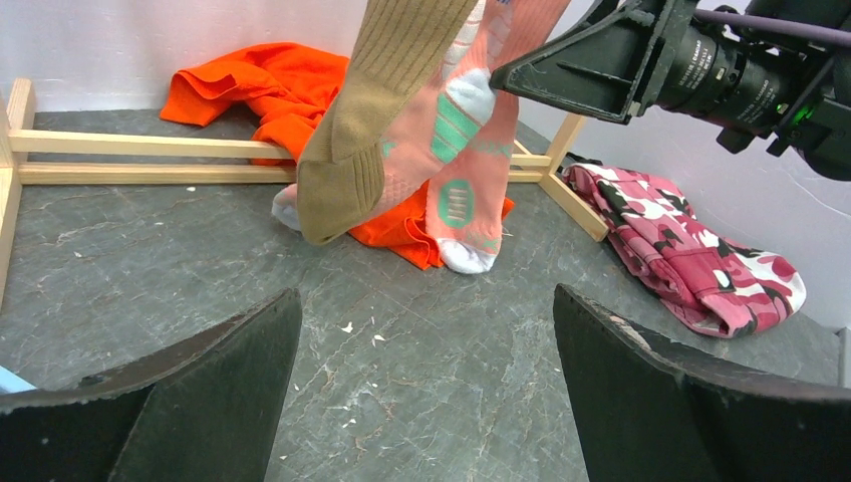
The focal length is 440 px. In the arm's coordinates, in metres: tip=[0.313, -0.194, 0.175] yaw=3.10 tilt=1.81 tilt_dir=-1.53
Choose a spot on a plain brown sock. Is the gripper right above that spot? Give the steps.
Plain brown sock: pixel (408, 27)
Where the gripper would land: below the image
Error right in the image: about -0.028 m
Error up in the image: about 0.146 m
Image right, in the arm's axes = (cos(yaw), sin(yaw)) = (cos(3.10), sin(3.10)) = (-0.999, 0.042)
Image up, in the arm's axes = (-sin(yaw), cos(yaw)) = (-0.042, -0.999)
Move = error right * image right + error up * image up = -0.028 * (-0.999, 0.042) + 0.146 * (-0.042, -0.999) = (0.022, -0.147) m
Target = tip + move = (0.313, -0.194) + (0.022, -0.147) = (0.335, -0.341) m
Length of the move = sqrt(0.022^2 + (-0.147)^2) = 0.149 m
Lined up (within 0.02 m)? 0.149 >= 0.02, so no
